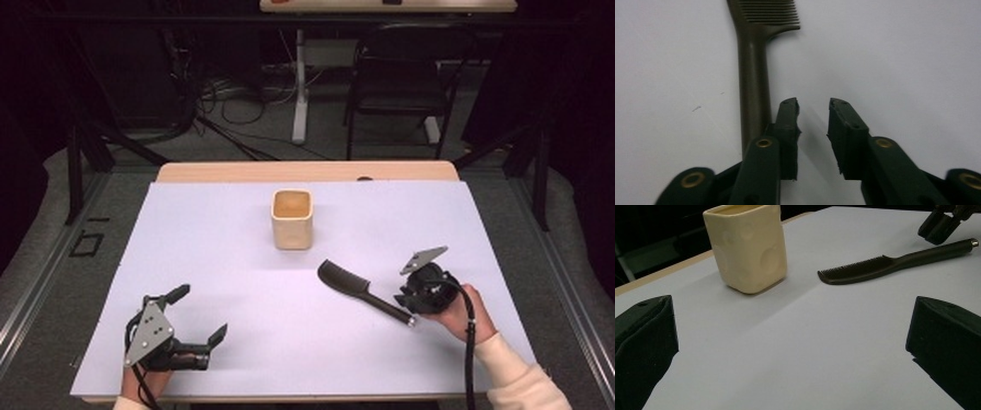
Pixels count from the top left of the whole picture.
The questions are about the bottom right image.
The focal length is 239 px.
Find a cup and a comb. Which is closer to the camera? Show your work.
Cup: at (748, 243), depth ≈ 28.8 cm
Comb: at (894, 264), depth ≈ 33.3 cm
Depths: 28.8 < 33.3
Closer to the camera: cup
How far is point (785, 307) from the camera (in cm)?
29.6
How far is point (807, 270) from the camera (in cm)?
37.7
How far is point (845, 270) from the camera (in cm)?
34.1
